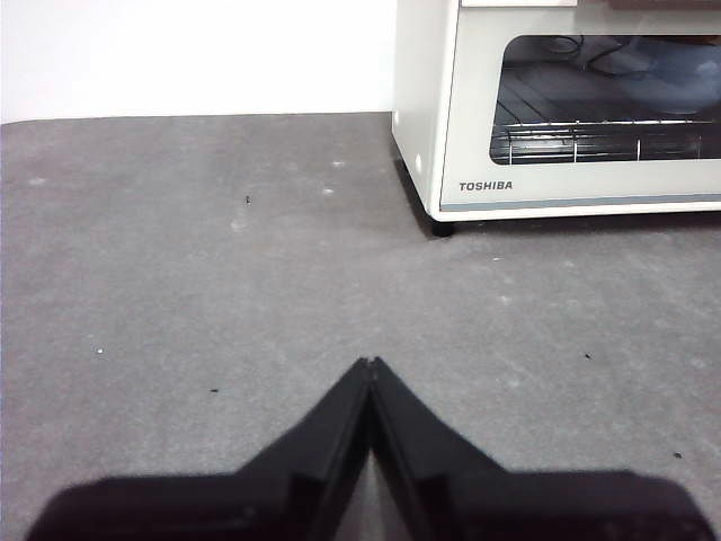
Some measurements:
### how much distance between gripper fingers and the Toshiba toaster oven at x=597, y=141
13.3 inches

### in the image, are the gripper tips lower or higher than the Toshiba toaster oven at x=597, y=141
lower

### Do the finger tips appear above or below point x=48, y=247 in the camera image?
below

